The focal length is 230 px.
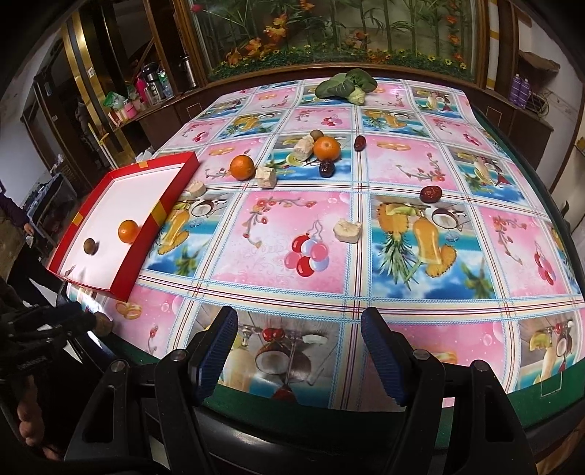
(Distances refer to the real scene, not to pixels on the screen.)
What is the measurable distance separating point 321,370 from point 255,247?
13.1cm

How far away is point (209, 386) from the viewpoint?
6.7cm

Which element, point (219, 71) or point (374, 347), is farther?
point (219, 71)

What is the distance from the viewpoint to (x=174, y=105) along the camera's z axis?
1.122 metres

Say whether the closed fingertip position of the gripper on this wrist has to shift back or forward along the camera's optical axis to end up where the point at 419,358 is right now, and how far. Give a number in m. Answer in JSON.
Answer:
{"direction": "back", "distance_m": 0.061}

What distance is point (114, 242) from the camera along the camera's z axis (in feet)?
0.837

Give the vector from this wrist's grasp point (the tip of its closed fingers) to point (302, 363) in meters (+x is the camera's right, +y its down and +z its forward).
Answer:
(0.002, 0.044, 0.019)

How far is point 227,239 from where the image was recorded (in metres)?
0.232

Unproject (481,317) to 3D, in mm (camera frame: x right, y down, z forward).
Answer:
(154, 56, 136)

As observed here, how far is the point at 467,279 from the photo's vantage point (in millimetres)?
161

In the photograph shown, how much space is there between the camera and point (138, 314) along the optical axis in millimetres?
191

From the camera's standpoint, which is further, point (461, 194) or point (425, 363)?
point (461, 194)

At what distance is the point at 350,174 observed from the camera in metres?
0.266

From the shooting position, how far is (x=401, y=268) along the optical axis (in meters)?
0.182

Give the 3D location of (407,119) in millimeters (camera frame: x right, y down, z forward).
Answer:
(224, -269, 361)

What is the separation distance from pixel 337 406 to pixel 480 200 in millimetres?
286

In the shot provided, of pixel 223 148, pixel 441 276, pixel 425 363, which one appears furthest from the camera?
pixel 223 148

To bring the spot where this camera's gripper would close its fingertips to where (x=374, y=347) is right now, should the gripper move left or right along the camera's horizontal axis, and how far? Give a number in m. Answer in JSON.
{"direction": "right", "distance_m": 0.033}

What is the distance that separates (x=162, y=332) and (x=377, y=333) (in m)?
0.190

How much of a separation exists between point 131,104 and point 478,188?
222.0 cm

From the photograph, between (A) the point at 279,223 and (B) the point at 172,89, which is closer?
(A) the point at 279,223

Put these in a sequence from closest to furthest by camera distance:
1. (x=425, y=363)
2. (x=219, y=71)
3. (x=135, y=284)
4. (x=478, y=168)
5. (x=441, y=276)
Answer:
(x=425, y=363) → (x=441, y=276) → (x=135, y=284) → (x=478, y=168) → (x=219, y=71)

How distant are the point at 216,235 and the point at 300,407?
7.50 inches

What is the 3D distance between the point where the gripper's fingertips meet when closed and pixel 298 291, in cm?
5.6

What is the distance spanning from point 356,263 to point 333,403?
11.8 centimetres

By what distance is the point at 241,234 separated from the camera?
233 millimetres

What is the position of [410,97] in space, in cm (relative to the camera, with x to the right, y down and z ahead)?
(28.6, -39.3, 42.0)
